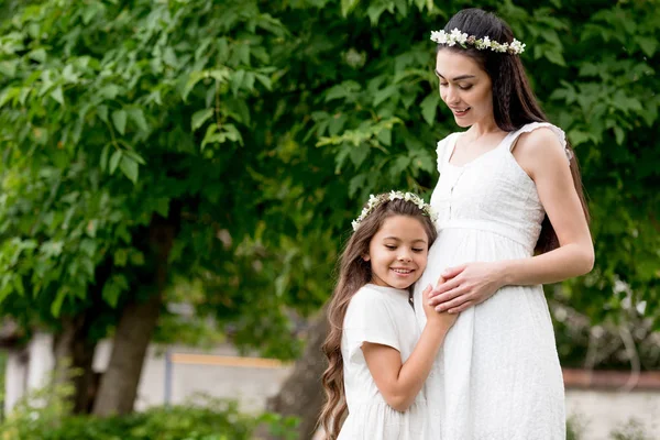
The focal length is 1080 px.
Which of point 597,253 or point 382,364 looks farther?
point 597,253

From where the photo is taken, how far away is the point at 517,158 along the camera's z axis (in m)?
2.85

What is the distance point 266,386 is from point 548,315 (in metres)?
18.8

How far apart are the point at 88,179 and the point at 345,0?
178cm

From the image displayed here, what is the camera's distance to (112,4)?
212 inches

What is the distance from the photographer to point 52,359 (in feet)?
27.9

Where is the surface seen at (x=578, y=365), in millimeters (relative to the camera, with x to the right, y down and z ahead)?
(4141, 2433, 18109)

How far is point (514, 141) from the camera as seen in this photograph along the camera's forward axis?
286cm

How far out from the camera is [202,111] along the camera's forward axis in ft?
15.2

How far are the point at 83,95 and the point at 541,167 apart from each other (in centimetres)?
254

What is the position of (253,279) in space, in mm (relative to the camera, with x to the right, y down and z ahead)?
(-629, 493, 8930)

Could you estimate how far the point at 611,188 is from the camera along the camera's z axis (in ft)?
17.3

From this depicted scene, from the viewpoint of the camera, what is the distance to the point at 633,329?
17.2m

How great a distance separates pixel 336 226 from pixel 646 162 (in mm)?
1489

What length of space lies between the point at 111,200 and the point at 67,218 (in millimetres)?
245

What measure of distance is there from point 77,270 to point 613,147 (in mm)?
2605

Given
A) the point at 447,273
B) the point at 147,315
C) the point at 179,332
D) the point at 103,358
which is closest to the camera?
the point at 447,273

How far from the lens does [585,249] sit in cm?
281

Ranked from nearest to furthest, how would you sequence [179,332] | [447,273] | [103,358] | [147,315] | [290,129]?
[447,273] → [290,129] → [147,315] → [179,332] → [103,358]

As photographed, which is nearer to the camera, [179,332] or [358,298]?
[358,298]

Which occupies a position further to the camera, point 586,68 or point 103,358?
point 103,358

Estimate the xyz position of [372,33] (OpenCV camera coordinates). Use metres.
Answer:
(0.20, -0.88, 5.09)

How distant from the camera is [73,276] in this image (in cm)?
524
